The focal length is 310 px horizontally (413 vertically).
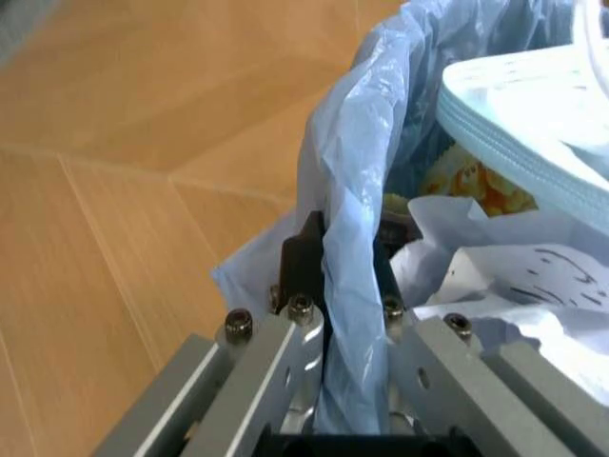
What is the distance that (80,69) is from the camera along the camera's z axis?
684 mm

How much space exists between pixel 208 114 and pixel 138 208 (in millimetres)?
225

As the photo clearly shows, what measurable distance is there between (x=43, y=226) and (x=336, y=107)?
594 millimetres

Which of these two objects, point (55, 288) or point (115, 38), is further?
point (115, 38)

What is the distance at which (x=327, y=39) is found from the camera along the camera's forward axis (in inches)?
35.36

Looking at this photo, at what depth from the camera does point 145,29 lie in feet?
2.584

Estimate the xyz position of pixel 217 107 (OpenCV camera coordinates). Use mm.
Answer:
(-193, -208, 697)

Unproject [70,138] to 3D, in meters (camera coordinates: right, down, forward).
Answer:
(-0.452, -0.133, 0.596)

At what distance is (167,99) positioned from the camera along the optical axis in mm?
684

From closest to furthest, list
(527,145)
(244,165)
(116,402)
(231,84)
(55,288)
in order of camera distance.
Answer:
(527,145) < (116,402) < (55,288) < (244,165) < (231,84)

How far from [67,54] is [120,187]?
34.0 centimetres

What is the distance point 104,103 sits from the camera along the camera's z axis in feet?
2.135

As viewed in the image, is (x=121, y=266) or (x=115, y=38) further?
(x=115, y=38)

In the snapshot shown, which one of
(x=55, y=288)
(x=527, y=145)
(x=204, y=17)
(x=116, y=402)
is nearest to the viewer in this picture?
(x=527, y=145)

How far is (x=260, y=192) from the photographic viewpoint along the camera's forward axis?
1.995ft

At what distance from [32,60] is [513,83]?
903mm

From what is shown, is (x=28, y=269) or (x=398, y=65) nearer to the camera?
(x=398, y=65)

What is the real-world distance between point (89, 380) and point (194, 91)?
1.600ft

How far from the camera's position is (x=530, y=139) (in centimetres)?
11.0

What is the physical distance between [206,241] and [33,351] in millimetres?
261

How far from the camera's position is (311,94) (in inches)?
30.25

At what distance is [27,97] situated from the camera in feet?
2.047

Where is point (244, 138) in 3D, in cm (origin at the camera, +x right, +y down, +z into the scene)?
(-12.6, -14.7, 66.5)
